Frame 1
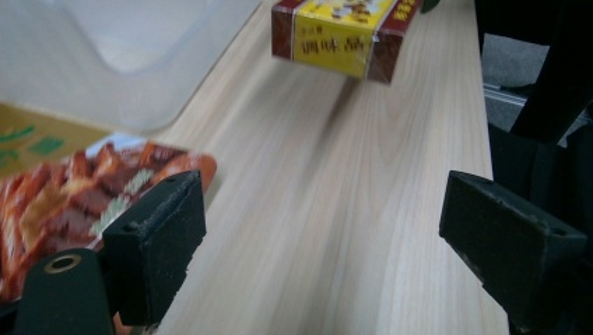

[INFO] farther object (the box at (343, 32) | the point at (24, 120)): point at (24, 120)
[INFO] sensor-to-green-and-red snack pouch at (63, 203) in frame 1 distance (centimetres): 15
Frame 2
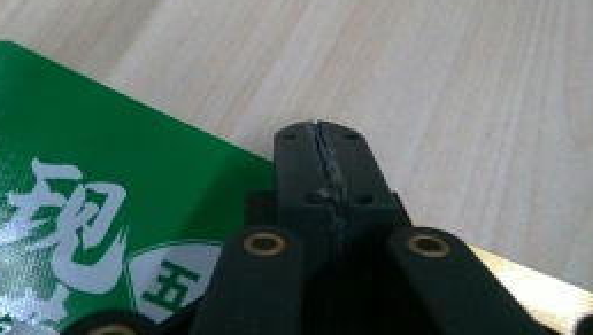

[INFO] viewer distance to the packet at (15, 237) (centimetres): 10
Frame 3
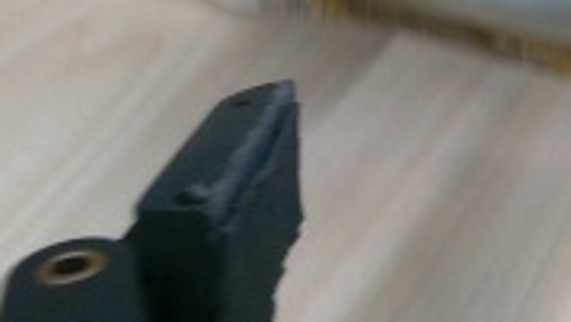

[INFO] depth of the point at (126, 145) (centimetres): 20
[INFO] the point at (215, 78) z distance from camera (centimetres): 21
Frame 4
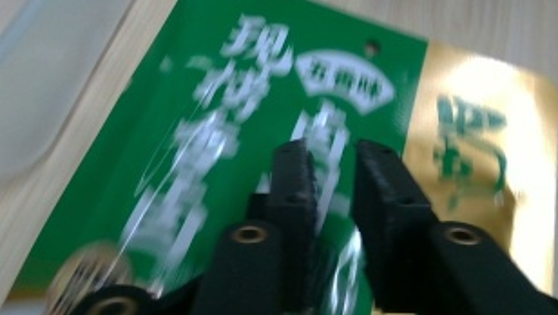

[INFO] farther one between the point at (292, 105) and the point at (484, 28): point at (484, 28)
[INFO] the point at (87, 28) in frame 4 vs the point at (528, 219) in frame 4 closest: point at (528, 219) in frame 4
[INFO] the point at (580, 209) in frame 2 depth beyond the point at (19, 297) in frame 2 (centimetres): 3
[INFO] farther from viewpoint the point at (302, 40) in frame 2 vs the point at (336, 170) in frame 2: point at (302, 40) in frame 2
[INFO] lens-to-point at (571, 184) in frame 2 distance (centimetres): 13
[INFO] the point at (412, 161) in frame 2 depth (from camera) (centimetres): 12
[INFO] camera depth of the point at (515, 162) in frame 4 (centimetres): 15
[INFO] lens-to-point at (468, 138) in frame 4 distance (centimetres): 15
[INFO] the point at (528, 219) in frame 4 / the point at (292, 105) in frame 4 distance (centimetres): 10
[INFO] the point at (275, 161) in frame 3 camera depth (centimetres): 9
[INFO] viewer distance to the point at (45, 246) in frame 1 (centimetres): 14
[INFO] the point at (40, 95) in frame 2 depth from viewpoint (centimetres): 11
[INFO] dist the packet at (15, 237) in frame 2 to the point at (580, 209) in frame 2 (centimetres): 13
